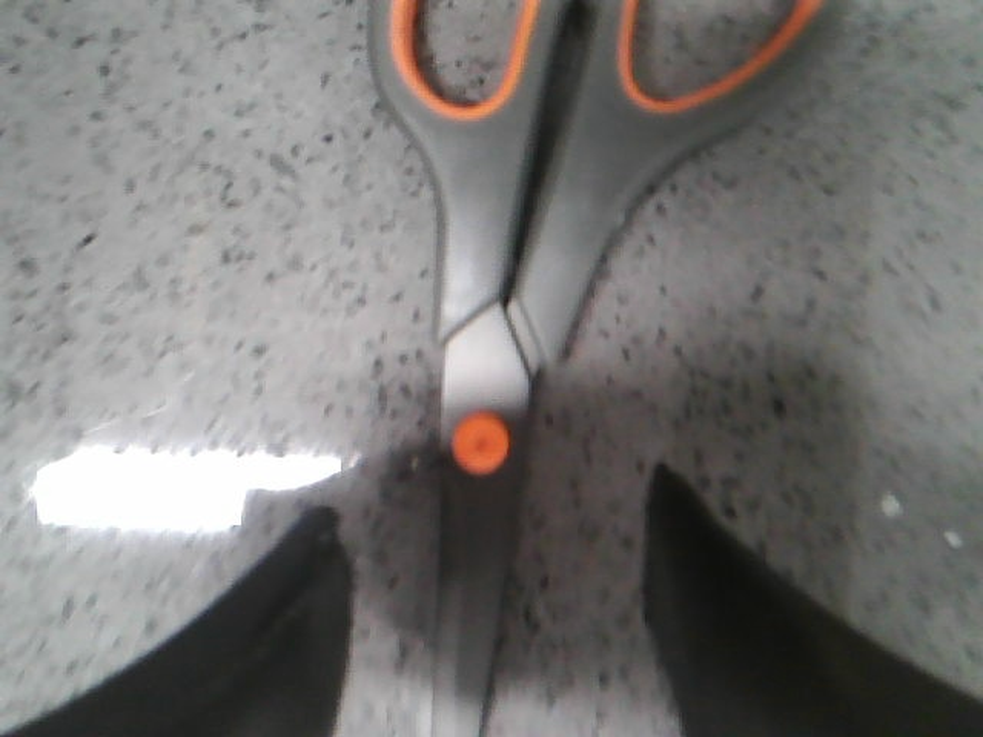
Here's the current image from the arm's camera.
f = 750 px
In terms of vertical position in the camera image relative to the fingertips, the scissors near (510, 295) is further up.
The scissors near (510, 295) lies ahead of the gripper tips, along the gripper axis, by 3.1 centimeters.
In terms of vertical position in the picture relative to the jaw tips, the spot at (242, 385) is further up.
